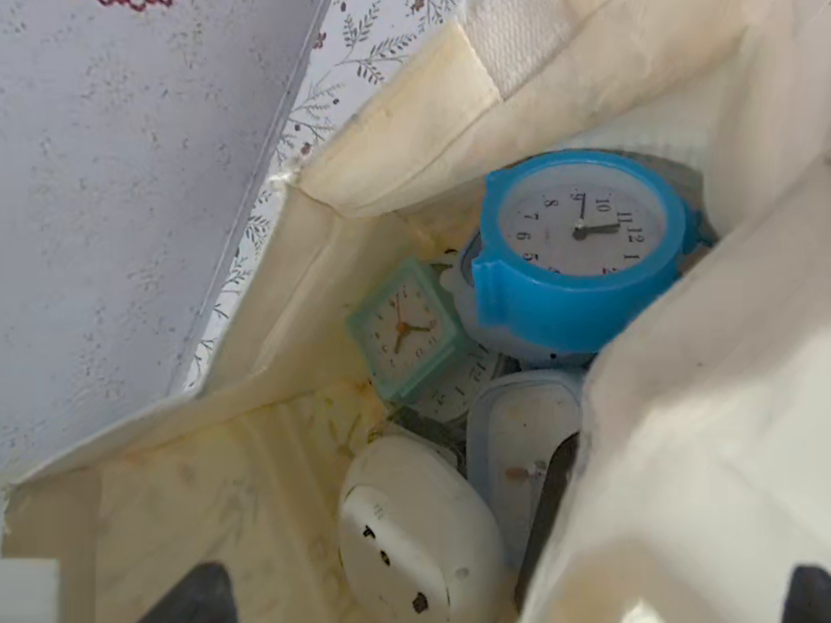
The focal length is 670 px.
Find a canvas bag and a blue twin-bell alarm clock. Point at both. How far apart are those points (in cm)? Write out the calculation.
Canvas bag: pixel (674, 34), depth ≈ 25.5 cm
Blue twin-bell alarm clock: pixel (588, 227), depth ≈ 33.5 cm
Offset in the image plane ≈ 7.2 cm
Depth offset = 33.5 - 25.5 = 8.0 cm
Distance = √(offset in the image plane² + depth offset²) = √(7.2² + 8.0²) = 10.8 cm
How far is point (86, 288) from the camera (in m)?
0.567
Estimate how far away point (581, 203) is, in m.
0.340
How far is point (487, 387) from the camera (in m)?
0.362
